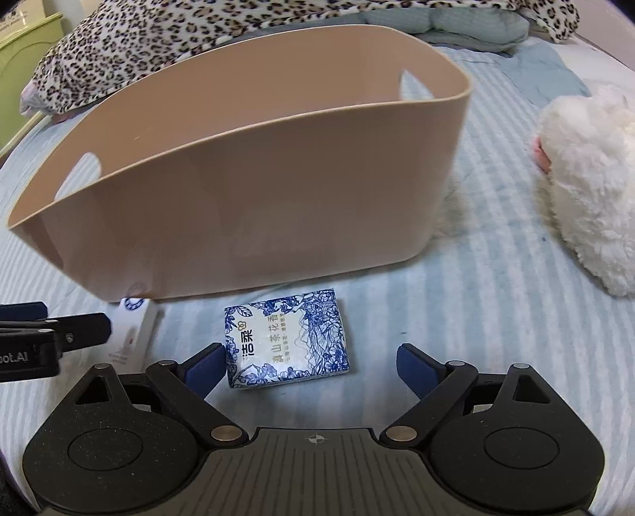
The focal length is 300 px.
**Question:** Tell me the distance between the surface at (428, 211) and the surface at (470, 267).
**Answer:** 63 millimetres.

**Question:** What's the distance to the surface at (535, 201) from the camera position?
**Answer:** 198 millimetres.

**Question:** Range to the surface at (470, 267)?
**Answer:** 180 millimetres.

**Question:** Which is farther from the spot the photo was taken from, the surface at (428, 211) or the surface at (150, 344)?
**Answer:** The surface at (150, 344).

